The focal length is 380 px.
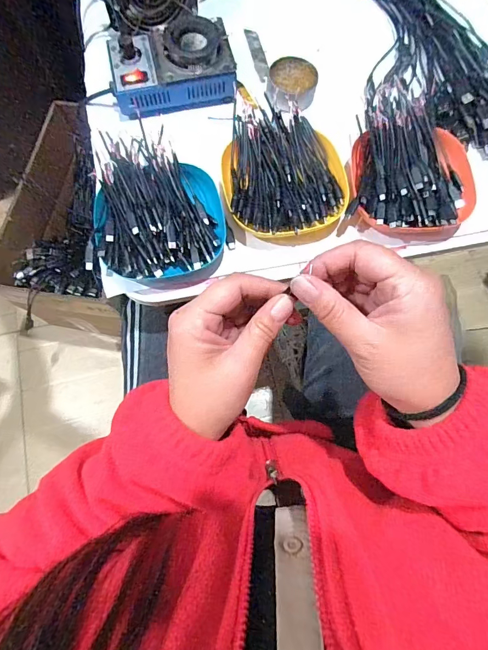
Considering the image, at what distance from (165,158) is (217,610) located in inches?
16.17

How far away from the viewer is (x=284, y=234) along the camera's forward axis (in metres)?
0.406

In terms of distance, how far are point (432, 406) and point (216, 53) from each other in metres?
0.468

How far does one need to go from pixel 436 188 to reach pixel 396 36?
26.0cm

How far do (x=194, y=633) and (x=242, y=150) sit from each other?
1.426ft

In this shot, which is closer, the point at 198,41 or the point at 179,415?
the point at 179,415

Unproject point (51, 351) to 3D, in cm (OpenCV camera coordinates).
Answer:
(-46.1, 6.4, 90.5)

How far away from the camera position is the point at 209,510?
10.14 inches

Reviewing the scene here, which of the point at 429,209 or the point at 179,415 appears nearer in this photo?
the point at 179,415

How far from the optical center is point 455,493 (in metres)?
0.219

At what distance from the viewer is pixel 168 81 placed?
450mm

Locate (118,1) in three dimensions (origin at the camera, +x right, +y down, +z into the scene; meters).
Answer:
(-0.158, -0.406, 0.474)

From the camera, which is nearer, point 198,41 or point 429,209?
point 429,209

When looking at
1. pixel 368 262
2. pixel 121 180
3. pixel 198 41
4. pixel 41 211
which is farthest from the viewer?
pixel 41 211

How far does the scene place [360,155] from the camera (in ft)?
1.424

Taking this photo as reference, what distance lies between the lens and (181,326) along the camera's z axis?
23.2 cm

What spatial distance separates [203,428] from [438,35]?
24.23 inches

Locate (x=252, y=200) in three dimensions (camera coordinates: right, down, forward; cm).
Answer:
(0.9, -13.9, 42.0)

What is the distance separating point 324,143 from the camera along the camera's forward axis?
441 mm

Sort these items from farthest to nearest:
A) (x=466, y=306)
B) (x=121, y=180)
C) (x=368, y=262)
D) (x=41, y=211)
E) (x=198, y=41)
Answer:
(x=466, y=306), (x=41, y=211), (x=198, y=41), (x=121, y=180), (x=368, y=262)

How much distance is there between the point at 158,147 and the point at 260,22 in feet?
0.929

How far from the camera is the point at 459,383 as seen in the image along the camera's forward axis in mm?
228

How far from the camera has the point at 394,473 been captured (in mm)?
246
